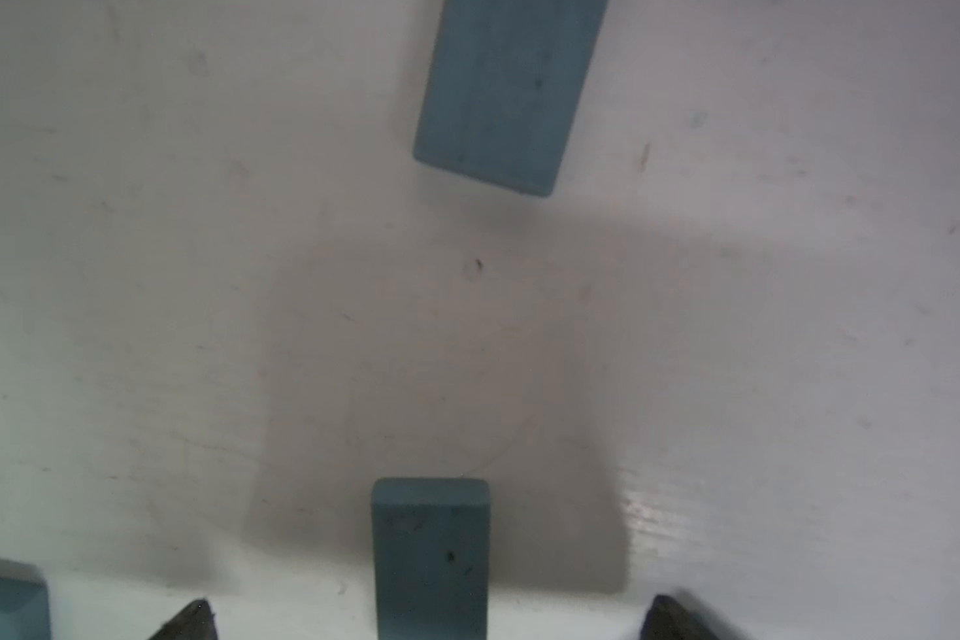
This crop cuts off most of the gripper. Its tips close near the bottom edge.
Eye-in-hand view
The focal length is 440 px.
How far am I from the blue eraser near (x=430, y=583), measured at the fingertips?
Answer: 8 mm
